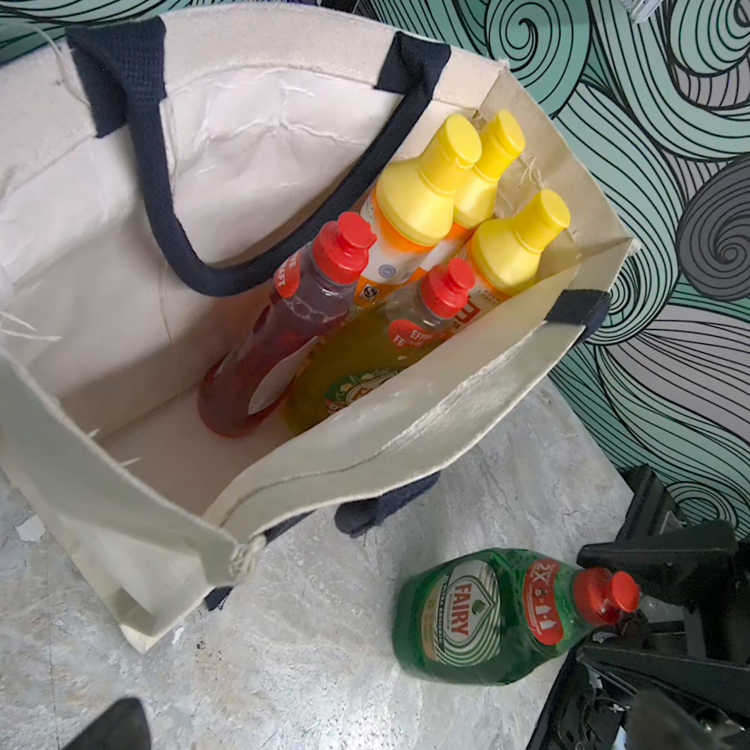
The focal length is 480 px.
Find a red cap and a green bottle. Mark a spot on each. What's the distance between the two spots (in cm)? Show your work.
Red cap: at (346, 237), depth: about 25.8 cm
Green bottle: at (498, 609), depth: about 32.9 cm
Offset in the image plane: about 23.3 cm
Depth offset = 32.9 - 25.8 = 7.1 cm
Straight-line distance = sqrt(offset in the image plane^2 + depth offset^2) = sqrt(23.3^2 + 7.1^2) = 24.4 cm
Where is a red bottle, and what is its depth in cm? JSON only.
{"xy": [246, 385], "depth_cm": 33.3}
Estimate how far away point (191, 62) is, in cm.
19.1
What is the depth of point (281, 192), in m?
0.295
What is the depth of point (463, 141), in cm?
27.2
